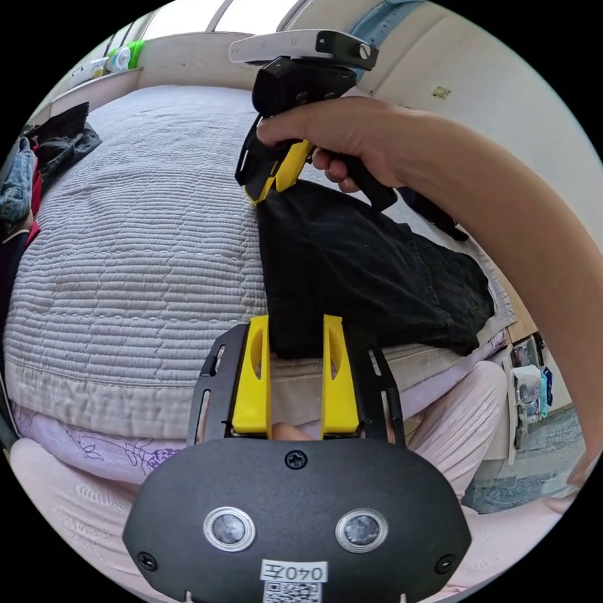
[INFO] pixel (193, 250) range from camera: 211 mm.
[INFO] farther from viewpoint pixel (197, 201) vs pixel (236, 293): Pixel (197, 201).
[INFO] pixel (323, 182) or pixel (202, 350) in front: Pixel (202, 350).
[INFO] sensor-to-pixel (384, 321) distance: 267 mm.
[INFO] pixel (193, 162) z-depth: 301 mm.
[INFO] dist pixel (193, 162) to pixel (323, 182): 324 mm.
